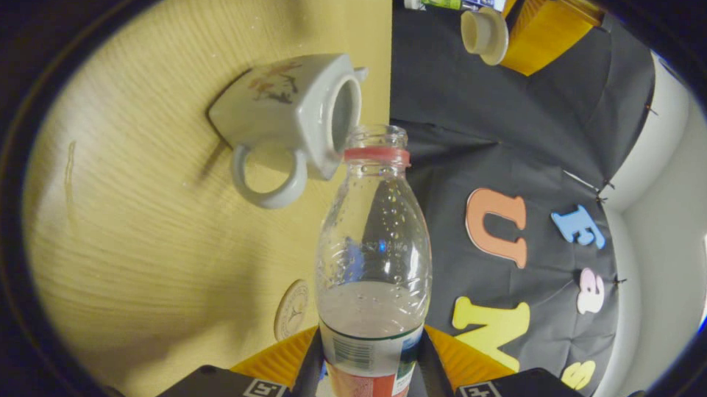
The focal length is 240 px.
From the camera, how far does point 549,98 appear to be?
737 mm

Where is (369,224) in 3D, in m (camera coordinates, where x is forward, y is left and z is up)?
(0.096, -0.007, -0.012)

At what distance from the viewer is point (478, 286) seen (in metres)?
0.653

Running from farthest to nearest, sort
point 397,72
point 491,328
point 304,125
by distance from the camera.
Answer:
point 397,72 → point 491,328 → point 304,125

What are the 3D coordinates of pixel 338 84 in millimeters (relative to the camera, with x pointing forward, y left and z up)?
(79, 7, 49)

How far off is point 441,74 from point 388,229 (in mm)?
1069

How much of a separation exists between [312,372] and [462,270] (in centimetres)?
73.8

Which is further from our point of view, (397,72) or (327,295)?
(397,72)

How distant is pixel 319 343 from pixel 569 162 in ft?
5.233

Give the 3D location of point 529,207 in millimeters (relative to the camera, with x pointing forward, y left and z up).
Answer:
(859, -796, -22)

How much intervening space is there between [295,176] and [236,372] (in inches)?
3.80

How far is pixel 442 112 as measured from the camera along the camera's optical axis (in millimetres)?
1016

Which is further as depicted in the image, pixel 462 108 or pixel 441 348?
pixel 462 108

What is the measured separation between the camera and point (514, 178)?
3.114 ft

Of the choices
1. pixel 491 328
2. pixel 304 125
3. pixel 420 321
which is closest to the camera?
pixel 304 125

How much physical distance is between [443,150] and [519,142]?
0.469m

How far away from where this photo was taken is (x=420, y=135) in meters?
1.069

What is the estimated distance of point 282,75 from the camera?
0.239 ft

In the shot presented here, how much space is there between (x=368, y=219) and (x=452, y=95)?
3.611ft

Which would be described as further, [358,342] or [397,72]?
[397,72]

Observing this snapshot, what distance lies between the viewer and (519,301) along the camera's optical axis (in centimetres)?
60.6

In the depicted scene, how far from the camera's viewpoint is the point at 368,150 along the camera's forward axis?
0.100 metres

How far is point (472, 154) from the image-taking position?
1.013 m
